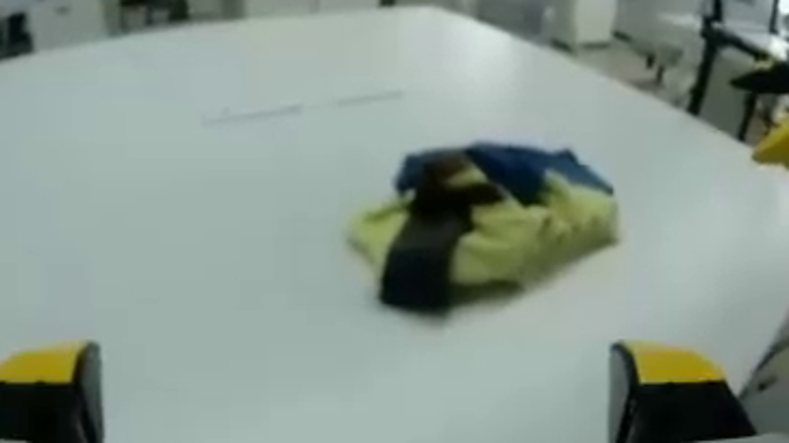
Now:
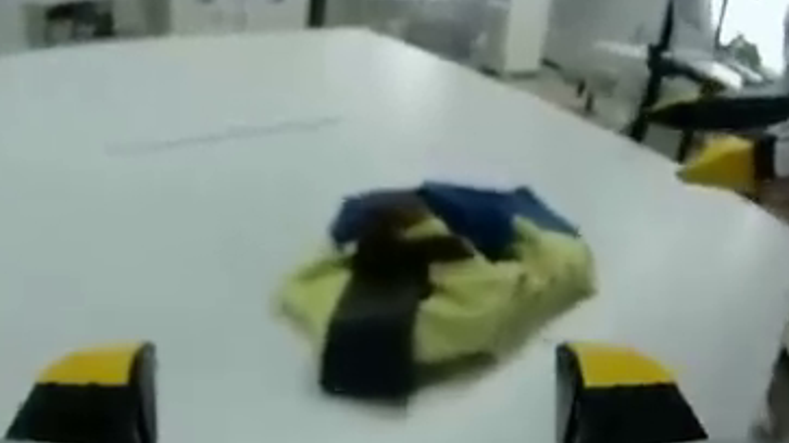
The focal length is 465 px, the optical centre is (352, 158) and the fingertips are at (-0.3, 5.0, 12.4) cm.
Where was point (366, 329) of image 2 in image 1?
[417, 257]
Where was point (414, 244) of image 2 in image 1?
[457, 189]
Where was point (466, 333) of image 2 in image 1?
[496, 262]
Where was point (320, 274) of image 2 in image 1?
[385, 216]
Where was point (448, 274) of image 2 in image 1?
[484, 214]
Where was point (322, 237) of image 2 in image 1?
[388, 187]
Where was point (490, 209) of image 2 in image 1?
[525, 163]
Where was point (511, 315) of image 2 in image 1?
[537, 252]
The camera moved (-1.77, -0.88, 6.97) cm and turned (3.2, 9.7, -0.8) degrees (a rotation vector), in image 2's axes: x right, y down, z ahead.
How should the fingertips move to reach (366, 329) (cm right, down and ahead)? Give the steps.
Match in image 1: (417, 257)
Lens distortion: too large to triangulate
Depth by eye: about 23.2 cm
Right of the camera: about 0.8 cm
Down from the camera: about 8.9 cm
Offset = (right, down, depth) - fingertips = (0.8, 8.9, 23.2) - (-0.3, 5.0, 12.4) = (1.1, 3.9, 10.8) cm
Would the fingertips close on that exact spot? no
